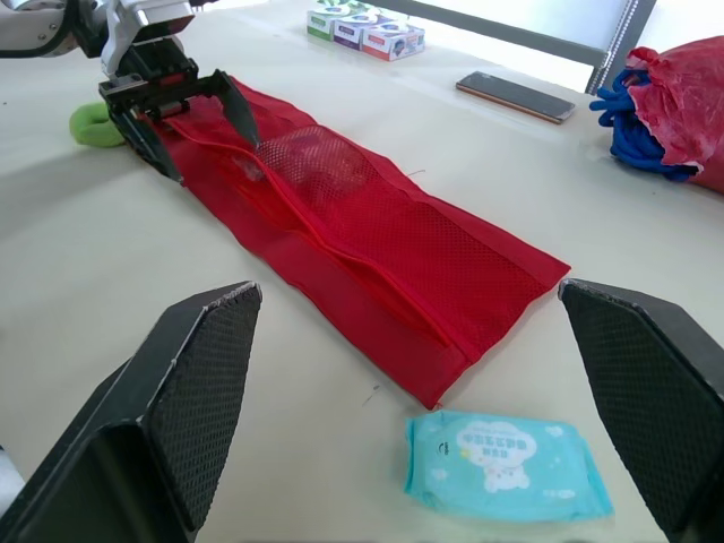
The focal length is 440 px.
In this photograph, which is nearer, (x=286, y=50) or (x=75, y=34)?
(x=75, y=34)

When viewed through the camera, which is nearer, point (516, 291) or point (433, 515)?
point (433, 515)

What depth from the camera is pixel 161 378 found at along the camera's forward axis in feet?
0.201

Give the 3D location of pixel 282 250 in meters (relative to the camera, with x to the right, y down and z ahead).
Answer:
(-0.063, -0.014, 0.337)

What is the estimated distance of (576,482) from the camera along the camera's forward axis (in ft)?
0.708

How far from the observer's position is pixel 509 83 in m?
0.632

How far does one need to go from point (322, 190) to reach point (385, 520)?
0.871 feet

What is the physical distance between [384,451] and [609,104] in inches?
17.34

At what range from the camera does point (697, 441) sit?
0.061m

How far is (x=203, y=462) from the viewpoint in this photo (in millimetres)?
68

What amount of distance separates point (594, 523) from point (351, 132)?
412 mm

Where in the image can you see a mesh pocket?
(309, 160)

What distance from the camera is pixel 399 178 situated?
41.4cm

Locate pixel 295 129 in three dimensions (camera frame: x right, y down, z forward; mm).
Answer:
(-69, -141, 447)

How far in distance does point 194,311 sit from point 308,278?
24.1 cm

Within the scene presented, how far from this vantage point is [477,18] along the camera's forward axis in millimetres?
834

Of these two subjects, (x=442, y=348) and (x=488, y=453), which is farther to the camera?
(x=442, y=348)

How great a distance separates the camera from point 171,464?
0.199ft
